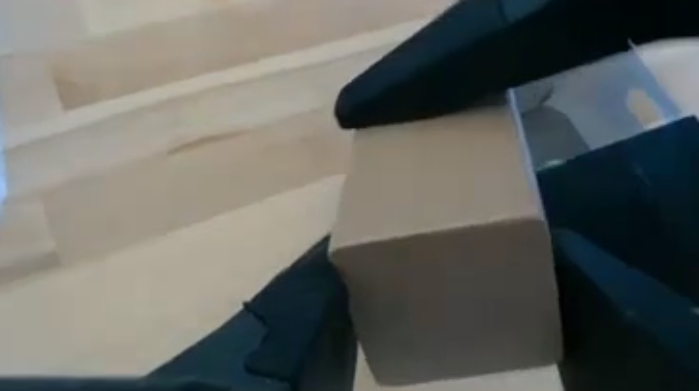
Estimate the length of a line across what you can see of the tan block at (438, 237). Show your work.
Real size ≈ 4.9 cm
Edge pixels: (413, 123), (468, 374)
Size in the image = √((468 − 413)² + (374 − 123)²) = 257 px
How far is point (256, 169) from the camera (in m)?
0.394
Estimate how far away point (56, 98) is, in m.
0.380
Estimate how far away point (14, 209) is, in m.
0.351
